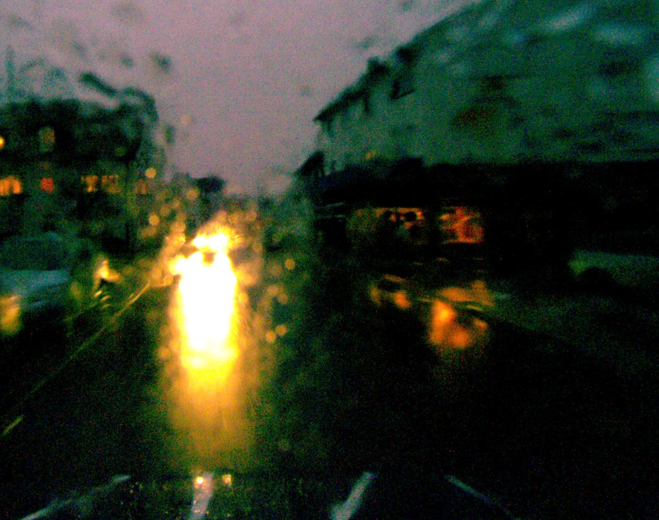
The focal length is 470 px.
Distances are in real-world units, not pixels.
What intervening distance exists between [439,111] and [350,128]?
10.4 metres

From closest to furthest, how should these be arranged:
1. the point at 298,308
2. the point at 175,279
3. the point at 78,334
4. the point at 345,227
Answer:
the point at 78,334 → the point at 298,308 → the point at 175,279 → the point at 345,227

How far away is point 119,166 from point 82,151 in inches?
122

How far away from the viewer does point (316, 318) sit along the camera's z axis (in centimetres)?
871

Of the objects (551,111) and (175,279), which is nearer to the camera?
(175,279)

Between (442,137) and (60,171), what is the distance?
2403 cm

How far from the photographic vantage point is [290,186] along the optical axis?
201ft

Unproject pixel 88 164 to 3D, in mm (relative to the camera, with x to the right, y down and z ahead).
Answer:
(-16309, -6422, 29152)

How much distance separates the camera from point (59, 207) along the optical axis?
29.2 metres

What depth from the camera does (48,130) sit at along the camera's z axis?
2882 cm

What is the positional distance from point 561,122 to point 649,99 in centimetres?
332

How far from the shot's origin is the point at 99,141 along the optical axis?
3019 cm

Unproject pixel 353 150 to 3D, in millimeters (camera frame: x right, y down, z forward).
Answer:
(1236, -6932, 31165)

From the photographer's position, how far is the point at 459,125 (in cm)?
2215

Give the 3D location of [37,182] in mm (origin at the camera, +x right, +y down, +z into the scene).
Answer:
(-20155, -5317, 28962)

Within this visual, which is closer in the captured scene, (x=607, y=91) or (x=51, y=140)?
(x=607, y=91)

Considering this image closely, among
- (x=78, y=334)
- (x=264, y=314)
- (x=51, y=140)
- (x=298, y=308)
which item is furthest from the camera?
(x=51, y=140)

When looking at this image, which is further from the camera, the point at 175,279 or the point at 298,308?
the point at 175,279

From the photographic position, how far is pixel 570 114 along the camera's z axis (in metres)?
22.6

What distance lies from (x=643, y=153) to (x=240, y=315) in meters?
20.6

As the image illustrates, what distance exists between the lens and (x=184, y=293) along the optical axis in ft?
39.3

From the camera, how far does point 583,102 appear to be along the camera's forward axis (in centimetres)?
2259

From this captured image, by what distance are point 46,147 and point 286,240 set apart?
18243 millimetres
